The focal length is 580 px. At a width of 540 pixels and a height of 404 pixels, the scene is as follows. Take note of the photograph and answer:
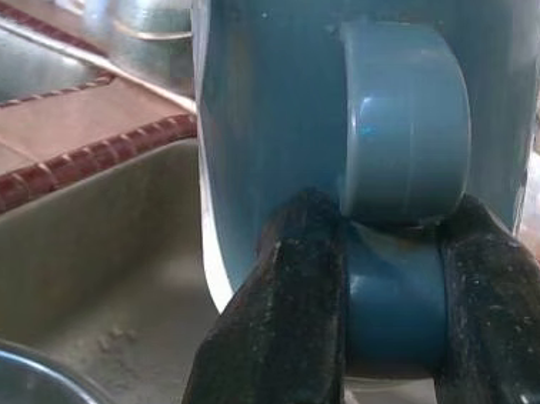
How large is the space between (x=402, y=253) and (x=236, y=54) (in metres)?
0.049

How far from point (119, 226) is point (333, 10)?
1.256 feet

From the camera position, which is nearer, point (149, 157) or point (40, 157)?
point (40, 157)

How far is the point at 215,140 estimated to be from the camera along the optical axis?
0.392ft

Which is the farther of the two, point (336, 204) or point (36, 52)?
point (36, 52)

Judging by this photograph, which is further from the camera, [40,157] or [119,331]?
[119,331]

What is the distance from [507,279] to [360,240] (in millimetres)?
21

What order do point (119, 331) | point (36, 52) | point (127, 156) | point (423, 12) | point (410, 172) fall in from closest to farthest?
point (410, 172) < point (423, 12) < point (127, 156) < point (119, 331) < point (36, 52)

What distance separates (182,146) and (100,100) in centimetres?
7.2

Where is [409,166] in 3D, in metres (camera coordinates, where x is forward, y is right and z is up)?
(0.069, 0.017, 0.004)

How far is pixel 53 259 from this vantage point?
0.387m

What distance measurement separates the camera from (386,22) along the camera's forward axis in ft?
0.292

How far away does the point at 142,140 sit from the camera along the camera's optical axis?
44.2cm

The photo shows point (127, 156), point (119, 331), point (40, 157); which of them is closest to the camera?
point (40, 157)

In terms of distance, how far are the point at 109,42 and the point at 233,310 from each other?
0.534 metres

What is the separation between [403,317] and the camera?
7.6 centimetres

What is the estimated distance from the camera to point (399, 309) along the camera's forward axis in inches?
3.01

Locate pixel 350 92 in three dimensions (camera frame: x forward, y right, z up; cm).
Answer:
(7.4, 1.1, 1.5)

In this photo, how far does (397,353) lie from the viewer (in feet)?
0.258

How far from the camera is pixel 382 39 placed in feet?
0.268

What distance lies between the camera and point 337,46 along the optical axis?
0.091 meters

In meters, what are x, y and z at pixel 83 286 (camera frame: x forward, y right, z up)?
(0.439, -0.135, -0.061)

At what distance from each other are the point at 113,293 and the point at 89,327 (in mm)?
34
